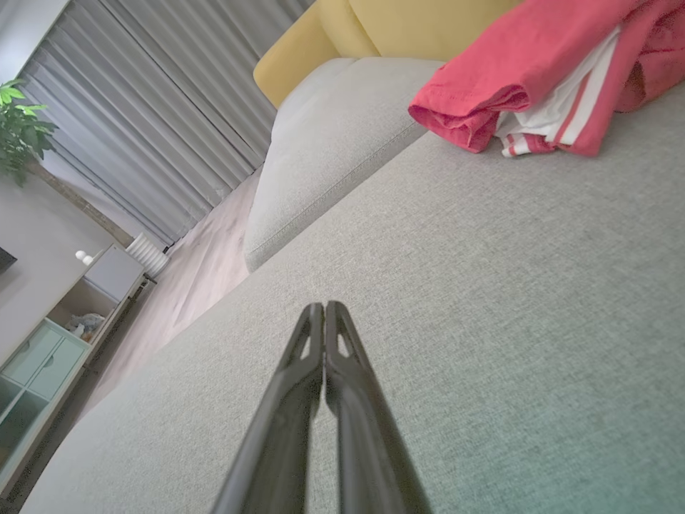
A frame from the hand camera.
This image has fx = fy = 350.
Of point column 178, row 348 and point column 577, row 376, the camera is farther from point column 178, row 348.
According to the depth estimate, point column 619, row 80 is 19.9 centimetres from the camera.
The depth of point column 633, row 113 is 21.5 centimetres.
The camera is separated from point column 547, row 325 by 15.7 centimetres.
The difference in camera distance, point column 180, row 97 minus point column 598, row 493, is 322.7 centimetres.
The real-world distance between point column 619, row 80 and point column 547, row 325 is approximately 14.4 centimetres.
